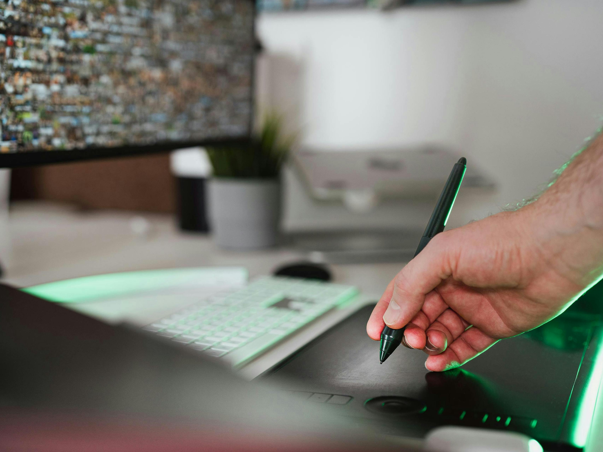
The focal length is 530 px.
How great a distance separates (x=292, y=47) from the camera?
3.56 ft

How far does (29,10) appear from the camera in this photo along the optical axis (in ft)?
1.55

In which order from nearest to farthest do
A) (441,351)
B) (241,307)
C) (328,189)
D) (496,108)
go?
(441,351) → (241,307) → (328,189) → (496,108)

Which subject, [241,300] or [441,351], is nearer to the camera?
[441,351]

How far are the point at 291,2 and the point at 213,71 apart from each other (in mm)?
374

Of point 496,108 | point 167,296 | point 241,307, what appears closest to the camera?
point 241,307

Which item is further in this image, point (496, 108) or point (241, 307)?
point (496, 108)

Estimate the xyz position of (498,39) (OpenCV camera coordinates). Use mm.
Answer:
(355, -336, 967)

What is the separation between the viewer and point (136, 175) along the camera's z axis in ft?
3.87

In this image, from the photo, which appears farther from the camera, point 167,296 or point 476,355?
point 167,296

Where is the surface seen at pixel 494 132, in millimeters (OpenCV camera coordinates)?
(362, -175, 1007)

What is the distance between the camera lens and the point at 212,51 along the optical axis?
29.9 inches

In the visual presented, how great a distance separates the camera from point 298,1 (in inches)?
41.2

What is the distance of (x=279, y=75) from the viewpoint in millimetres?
1098

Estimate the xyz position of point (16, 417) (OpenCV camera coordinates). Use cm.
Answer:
(-11, 7, 20)

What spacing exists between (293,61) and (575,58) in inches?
20.2

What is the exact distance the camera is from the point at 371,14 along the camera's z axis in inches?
40.4

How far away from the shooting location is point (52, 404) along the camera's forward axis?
0.67ft

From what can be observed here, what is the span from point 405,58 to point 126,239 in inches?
24.5

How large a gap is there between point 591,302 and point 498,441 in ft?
1.04

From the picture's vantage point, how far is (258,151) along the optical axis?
35.5 inches

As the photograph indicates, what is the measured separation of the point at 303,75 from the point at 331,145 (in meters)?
0.15

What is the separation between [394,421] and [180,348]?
140mm
